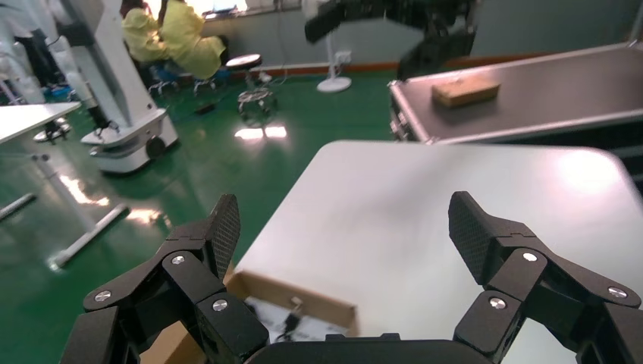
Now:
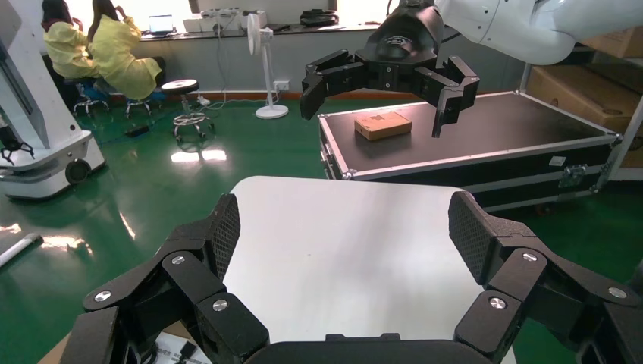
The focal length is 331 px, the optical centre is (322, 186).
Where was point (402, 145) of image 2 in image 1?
[487, 111]
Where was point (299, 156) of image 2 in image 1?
[364, 129]
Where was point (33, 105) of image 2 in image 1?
[117, 85]
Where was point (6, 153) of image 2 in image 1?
[98, 131]
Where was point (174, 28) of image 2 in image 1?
[235, 6]
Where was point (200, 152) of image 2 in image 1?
[264, 127]
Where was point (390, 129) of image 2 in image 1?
[472, 94]
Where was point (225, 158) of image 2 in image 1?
[286, 134]
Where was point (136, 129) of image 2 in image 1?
[204, 107]
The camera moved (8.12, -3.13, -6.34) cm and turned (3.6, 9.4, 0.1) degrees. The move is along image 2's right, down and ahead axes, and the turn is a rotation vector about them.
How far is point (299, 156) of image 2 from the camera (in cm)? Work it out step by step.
Match in image 1: (364, 129)
Lens distortion: small
With the camera's turn undone = (364, 129) rotated by (-3.6, -9.4, -0.1) degrees = (309, 151)
Parallax in x = 309 − 299 = 10 px
Pixels from centre = 309 − 322 = -13 px
Depth = (focal length × move right − pixels from centre × move ahead) / parallax = (331 × 8.12 − (-13) × (-6.34)) / 10 = (2687.72 − 82.42) / 10 = 2605.3 / 10 = 260.5 cm
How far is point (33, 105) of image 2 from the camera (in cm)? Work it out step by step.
Match in image 1: (117, 85)
Lens distortion: small
With the camera's turn undone = (117, 85) rotated by (-3.6, -9.4, -0.1) degrees = (37, 97)
Parallax in y = 97 − 105 = -8 px, too small to triangulate
Depth by eye ≈ 199.4 cm
